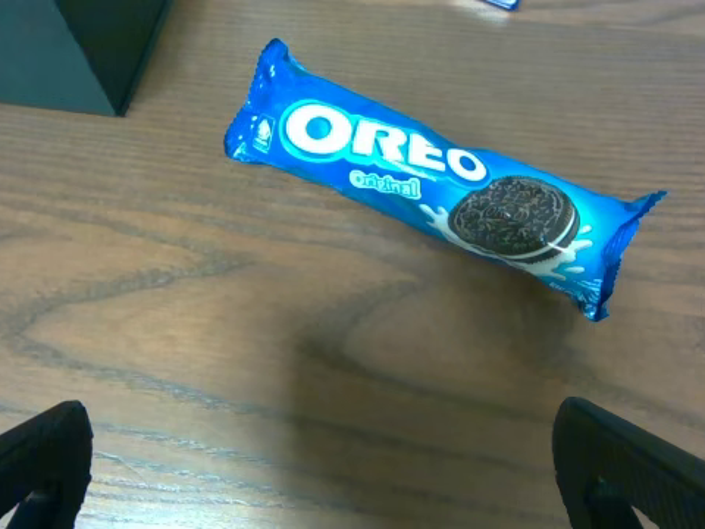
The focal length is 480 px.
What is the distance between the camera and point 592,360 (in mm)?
212

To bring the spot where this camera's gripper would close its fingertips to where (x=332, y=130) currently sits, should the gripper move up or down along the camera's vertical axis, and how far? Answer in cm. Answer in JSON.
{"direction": "up", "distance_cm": 9.2}

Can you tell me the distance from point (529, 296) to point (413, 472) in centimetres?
9.4

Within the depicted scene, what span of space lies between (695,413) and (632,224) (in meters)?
0.085

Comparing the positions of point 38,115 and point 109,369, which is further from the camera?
point 38,115

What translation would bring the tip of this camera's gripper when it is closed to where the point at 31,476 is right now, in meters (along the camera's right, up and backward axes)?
(-0.046, -0.001, 0.019)

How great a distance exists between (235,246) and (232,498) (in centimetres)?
10.7

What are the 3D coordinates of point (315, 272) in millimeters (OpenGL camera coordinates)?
(-18, -4, -219)

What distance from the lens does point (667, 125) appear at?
0.877ft

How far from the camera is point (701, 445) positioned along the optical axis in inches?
7.96

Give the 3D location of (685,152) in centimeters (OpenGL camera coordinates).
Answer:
(17.2, 5.9, -26.1)

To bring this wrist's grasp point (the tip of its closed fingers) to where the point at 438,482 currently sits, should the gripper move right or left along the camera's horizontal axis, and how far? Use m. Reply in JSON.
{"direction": "right", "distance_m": 0.041}

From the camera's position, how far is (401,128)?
0.659 ft

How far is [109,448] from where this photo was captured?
183 millimetres

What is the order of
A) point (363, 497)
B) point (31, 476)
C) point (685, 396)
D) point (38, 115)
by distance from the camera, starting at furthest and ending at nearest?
point (38, 115) > point (685, 396) > point (363, 497) > point (31, 476)

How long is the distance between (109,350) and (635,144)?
0.915 ft

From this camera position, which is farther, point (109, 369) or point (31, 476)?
point (109, 369)

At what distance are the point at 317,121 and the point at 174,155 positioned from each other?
8.5 cm

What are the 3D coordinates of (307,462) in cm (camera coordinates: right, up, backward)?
(-1.8, -7.8, -18.7)

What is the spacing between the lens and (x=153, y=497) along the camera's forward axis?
0.178 m

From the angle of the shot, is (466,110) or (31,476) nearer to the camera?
(31,476)

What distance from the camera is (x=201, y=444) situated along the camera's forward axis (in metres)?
0.186

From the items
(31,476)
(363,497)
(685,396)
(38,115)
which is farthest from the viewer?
(38,115)

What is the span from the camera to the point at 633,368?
0.698 ft

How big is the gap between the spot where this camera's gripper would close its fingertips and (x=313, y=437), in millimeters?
103

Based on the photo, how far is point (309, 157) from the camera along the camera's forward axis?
0.208m

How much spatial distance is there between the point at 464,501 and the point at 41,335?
0.189 meters
